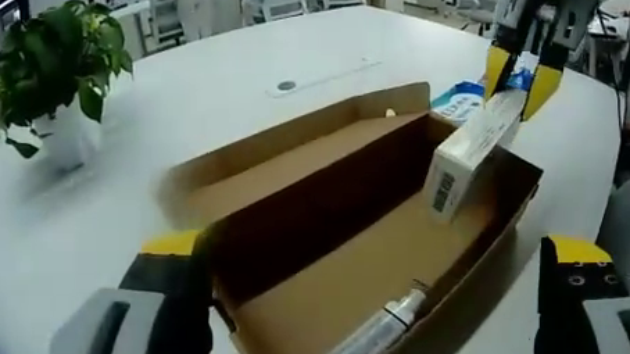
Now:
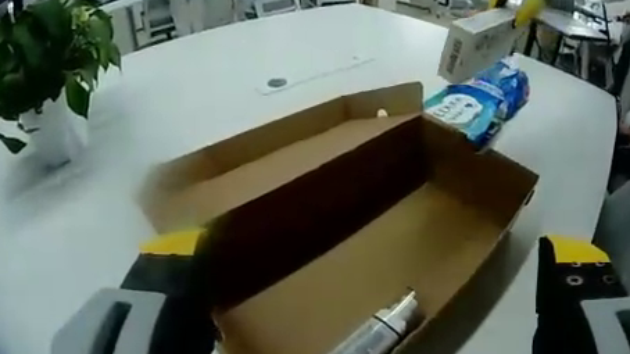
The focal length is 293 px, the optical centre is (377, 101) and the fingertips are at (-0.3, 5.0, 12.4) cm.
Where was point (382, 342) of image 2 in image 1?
[391, 333]
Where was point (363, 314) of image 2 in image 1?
[373, 306]
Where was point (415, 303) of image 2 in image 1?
[423, 296]
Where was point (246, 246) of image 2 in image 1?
[258, 243]
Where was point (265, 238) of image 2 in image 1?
[276, 234]
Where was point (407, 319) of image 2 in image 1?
[415, 311]
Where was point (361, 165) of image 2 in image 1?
[368, 165]
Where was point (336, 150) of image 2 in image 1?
[344, 150]
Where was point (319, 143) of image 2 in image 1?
[328, 143]
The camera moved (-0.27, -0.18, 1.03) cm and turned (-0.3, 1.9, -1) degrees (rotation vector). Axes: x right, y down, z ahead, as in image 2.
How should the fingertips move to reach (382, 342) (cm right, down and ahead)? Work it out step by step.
Same point in image 1: (391, 333)
Lens distortion: too large to triangulate
Depth ≈ 16.2 cm
Right of the camera ≈ 0.4 cm
Down from the camera ≈ 17.7 cm
Offset = (right, down, depth) - fingertips = (0.4, 17.7, 16.2) - (-0.3, 5.0, 12.4) = (0.7, 12.7, 3.8) cm
Between the fingers? no
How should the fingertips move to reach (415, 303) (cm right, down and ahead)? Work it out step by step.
Same point in image 1: (423, 296)
Lens distortion: too large to triangulate
Depth ≈ 19.9 cm
Right of the camera ≈ 3.2 cm
Down from the camera ≈ 16.7 cm
Offset = (right, down, depth) - fingertips = (3.2, 16.7, 19.9) - (-0.3, 5.0, 12.4) = (3.5, 11.7, 7.5) cm
Between the fingers? no
